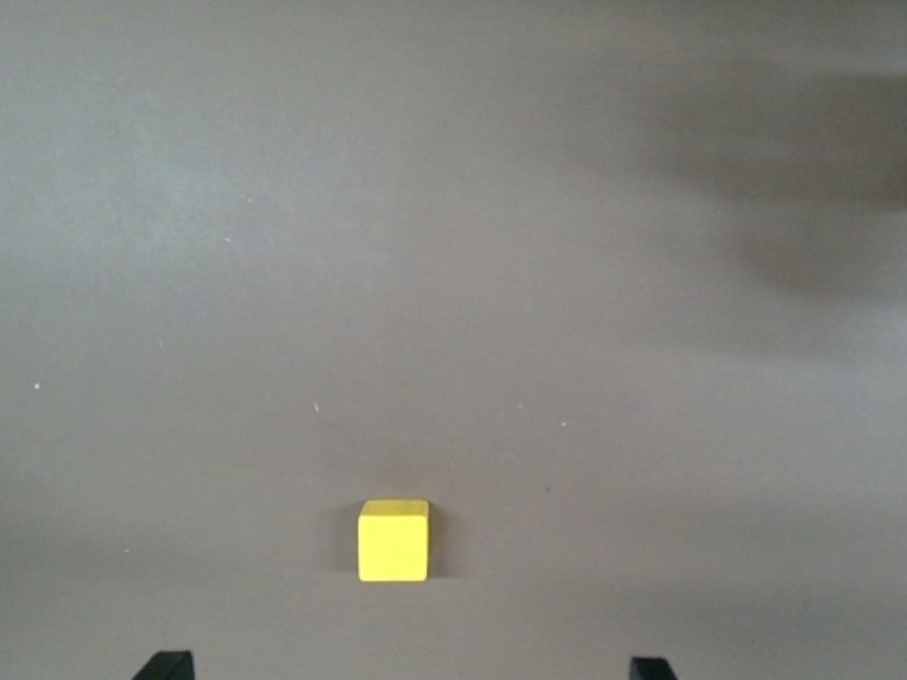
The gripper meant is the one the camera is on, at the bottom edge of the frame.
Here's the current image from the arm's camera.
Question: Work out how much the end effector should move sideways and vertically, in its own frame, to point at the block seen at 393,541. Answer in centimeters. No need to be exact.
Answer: Move the gripper 4 centimeters left and 8 centimeters down.

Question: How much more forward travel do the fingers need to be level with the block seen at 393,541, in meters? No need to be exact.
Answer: That'd be 0.36 meters.

